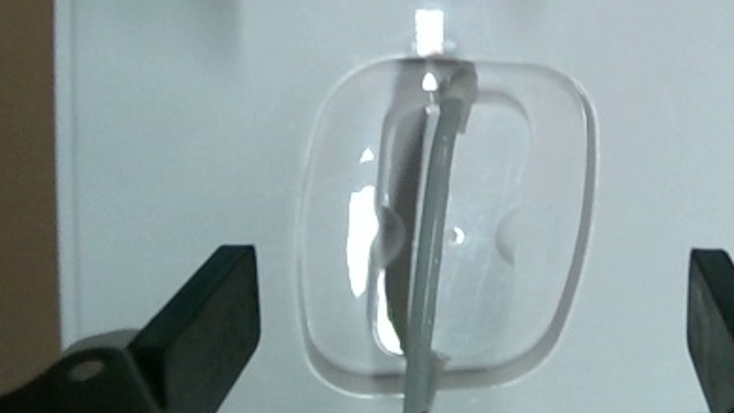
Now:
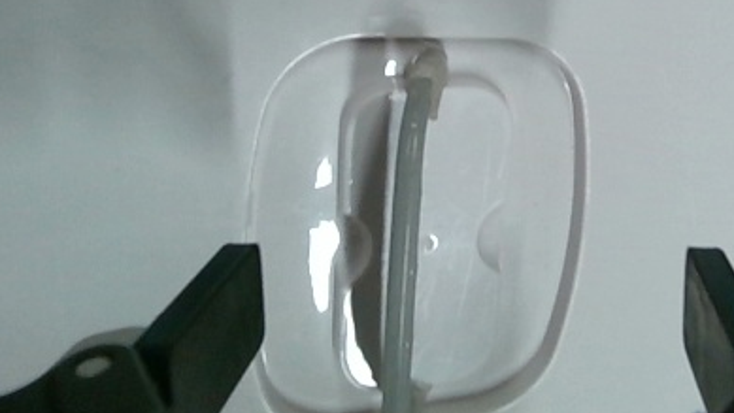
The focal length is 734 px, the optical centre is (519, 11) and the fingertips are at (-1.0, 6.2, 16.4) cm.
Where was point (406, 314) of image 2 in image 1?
[430, 296]
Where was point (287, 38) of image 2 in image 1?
[342, 56]
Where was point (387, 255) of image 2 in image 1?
[417, 243]
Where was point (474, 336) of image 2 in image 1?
[489, 318]
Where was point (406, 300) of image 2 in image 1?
[430, 284]
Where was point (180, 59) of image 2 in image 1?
[252, 71]
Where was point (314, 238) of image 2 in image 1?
[356, 225]
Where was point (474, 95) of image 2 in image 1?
[499, 111]
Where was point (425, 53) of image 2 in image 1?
[458, 74]
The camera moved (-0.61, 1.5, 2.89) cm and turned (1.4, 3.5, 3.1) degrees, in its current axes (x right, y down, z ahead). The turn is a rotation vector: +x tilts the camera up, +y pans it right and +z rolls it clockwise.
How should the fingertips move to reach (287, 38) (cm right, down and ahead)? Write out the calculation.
In image 1: (342, 56)
Lens distortion: small
Without the rotation = (342, 56) rotated by (-1.4, -3.5, -3.1) degrees = (297, 86)
Parallax in y = 86 − 38 = 48 px
Pixels from centre = 86 − 11 = 75 px
Depth = (focal length × move down − pixels from centre × move ahead) / parallax = (734 × 1.5 − 75 × 2.89) / 48 = (1101 − 216.75) / 48 = 884.25 / 48 = 18.4 cm
Right of the camera = (x − centre x) × depth / focal length = (287 − 519) × 18.4 / 734 = -5.8 cm
Down from the camera = (y − centre y) × depth / focal length = (38 − 11) × 18.4 / 734 = 0.7 cm
From the fingertips = (right, down, depth) − fingertips = (-5.8, 0.7, 18.4) − (-1.0, 6.2, 16.4) = (-4.8, -5.5, 2.0) cm
Between the fingers? no
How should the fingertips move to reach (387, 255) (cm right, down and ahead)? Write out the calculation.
In image 1: (417, 243)
Lens distortion: small
Without the rotation = (417, 243) rotated by (-1.4, -3.5, -3.1) degrees = (383, 272)
Parallax in y = 272 − 255 = 17 px
Pixels from centre = 272 − 11 = 261 px
Depth = (focal length × move down − pixels from centre × move ahead) / parallax = (734 × 1.5 − 261 × 2.89) / 17 = (1101 − 754.29) / 17 = 346.71 / 17 = 20.4 cm
Right of the camera = (x − centre x) × depth / focal length = (387 − 519) × 20.4 / 734 = -3.7 cm
Down from the camera = (y − centre y) × depth / focal length = (255 − 11) × 20.4 / 734 = 6.8 cm
From the fingertips = (right, down, depth) − fingertips = (-3.7, 6.8, 20.4) − (-1.0, 6.2, 16.4) = (-2.7, 0.6, 4.0) cm
Between the fingers? no
